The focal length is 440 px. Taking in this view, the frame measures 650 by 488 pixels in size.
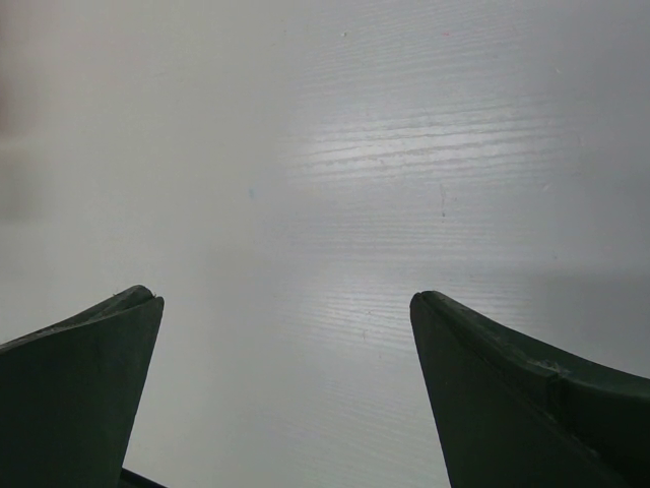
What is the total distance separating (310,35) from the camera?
287 millimetres

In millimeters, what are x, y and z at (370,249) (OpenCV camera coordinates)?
(29, 4, 289)

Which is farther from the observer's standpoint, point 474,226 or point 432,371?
point 474,226

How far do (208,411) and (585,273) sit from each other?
30.8 cm

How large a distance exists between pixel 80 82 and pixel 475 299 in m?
0.395

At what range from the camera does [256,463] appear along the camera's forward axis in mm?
362

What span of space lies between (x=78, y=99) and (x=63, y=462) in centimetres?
41.2

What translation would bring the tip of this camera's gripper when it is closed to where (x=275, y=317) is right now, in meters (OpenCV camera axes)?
(-0.024, 0.038, 0.183)

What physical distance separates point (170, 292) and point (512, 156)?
29.0cm

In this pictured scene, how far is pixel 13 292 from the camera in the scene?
1.668ft

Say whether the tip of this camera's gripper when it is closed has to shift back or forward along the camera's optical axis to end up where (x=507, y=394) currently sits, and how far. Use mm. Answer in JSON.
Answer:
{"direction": "back", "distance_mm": 61}

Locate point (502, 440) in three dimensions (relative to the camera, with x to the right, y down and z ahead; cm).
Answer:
(3.5, 3.9, 9.0)

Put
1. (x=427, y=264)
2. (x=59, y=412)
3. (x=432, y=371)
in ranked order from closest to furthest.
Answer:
(x=59, y=412)
(x=432, y=371)
(x=427, y=264)

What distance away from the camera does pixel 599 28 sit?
21.9 cm

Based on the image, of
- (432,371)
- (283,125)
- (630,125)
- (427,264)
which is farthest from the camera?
(283,125)

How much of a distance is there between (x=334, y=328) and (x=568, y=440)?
0.244 meters

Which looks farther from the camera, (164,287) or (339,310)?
(164,287)

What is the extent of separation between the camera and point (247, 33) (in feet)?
1.011

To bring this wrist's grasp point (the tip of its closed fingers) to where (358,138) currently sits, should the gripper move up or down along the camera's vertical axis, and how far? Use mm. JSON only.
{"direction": "up", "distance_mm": 85}

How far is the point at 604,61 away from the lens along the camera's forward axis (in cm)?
22.0

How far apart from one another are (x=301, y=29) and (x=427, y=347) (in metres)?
0.236

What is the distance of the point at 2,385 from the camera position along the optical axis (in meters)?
0.066

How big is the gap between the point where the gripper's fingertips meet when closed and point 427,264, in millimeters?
146

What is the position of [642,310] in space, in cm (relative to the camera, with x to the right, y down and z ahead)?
(15.7, 3.3, 22.8)

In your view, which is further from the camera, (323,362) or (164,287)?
(164,287)

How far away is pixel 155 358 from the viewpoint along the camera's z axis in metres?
0.403

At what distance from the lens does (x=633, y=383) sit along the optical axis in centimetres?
7.6
